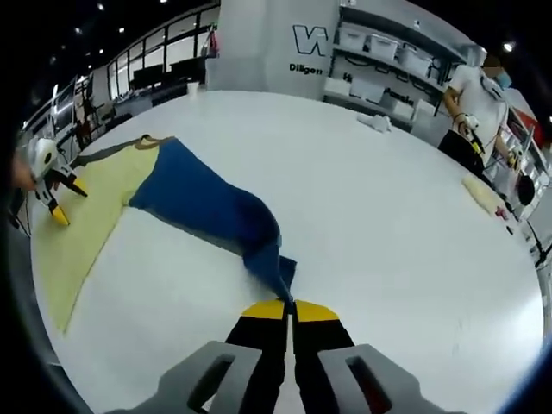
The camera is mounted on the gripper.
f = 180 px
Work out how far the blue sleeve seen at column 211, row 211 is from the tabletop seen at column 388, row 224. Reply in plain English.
distance from the blue sleeve seen at column 211, row 211 to the tabletop seen at column 388, row 224 is roughly 23.8 cm
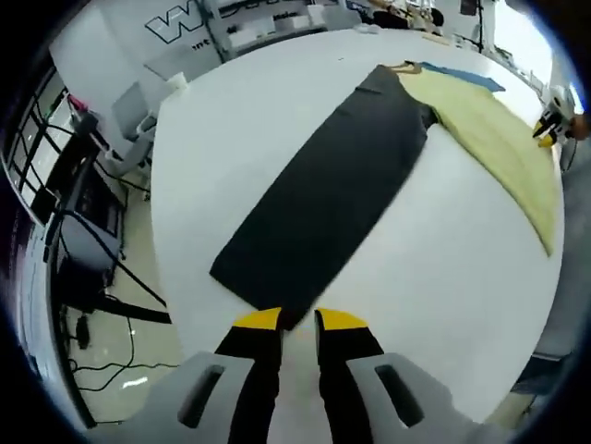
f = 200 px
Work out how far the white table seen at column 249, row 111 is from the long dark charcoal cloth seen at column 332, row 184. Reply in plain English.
distance from the white table seen at column 249, row 111 to the long dark charcoal cloth seen at column 332, row 184 is roughly 21.8 cm
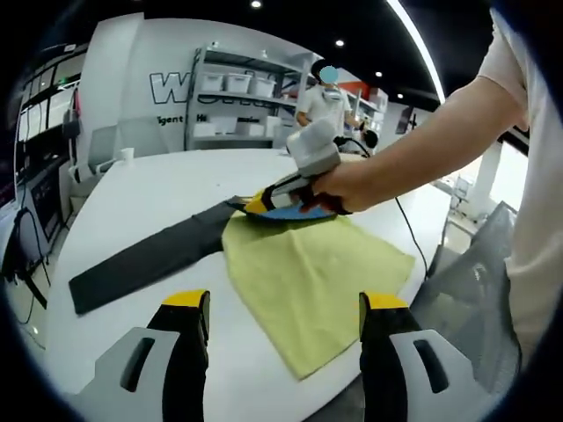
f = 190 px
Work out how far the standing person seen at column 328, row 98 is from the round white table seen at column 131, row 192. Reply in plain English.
distance from the standing person seen at column 328, row 98 to the round white table seen at column 131, row 192 is roughly 165.0 cm
